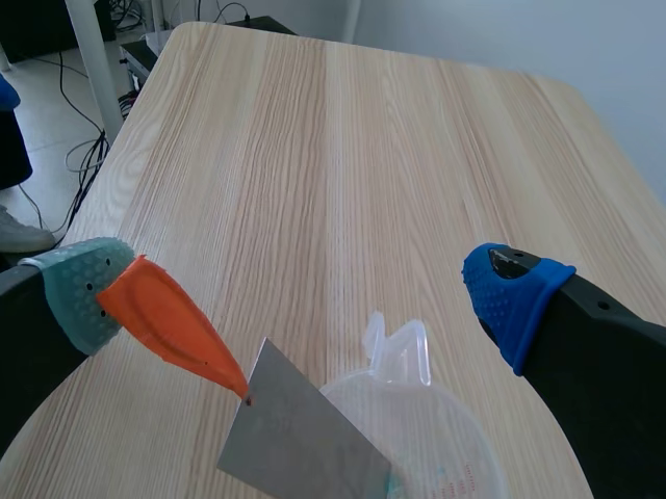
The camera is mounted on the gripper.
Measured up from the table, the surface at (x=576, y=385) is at 19.3 cm.
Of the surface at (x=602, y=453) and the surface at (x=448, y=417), the surface at (x=448, y=417) is lower.
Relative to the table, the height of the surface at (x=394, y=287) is 0.0 cm.
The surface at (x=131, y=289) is 17.7 cm above the table.
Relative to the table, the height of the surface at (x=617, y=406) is 19.9 cm.
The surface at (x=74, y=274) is 18.3 cm above the table.
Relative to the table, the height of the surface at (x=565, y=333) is 19.8 cm.
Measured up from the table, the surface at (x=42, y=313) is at 18.3 cm.
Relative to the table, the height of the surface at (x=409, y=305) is 0.0 cm.
